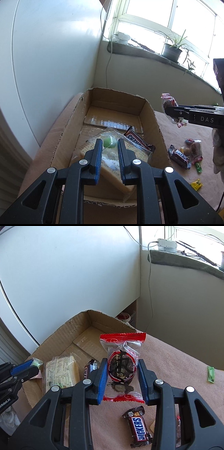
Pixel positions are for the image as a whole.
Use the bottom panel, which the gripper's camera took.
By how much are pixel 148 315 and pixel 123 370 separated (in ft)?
2.145

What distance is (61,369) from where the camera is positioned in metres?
0.185

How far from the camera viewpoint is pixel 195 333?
0.496 metres

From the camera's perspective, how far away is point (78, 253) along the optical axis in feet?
0.773

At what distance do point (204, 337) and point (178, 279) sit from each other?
1.217 ft

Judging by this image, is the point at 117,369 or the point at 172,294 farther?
the point at 172,294

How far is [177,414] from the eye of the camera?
0.446ft

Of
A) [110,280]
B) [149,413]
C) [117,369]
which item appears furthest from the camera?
[110,280]

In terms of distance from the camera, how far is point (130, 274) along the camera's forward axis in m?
0.471

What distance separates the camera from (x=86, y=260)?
0.880ft

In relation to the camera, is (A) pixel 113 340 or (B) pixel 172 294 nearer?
(A) pixel 113 340

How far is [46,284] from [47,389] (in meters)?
0.254

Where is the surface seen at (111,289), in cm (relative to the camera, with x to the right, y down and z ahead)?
(-0.5, -21.1, 43.0)

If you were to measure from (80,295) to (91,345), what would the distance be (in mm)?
181

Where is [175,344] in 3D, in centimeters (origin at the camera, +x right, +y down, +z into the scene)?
(44.7, 5.0, 65.3)

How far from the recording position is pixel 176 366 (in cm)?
20.1

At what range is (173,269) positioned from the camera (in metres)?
0.379
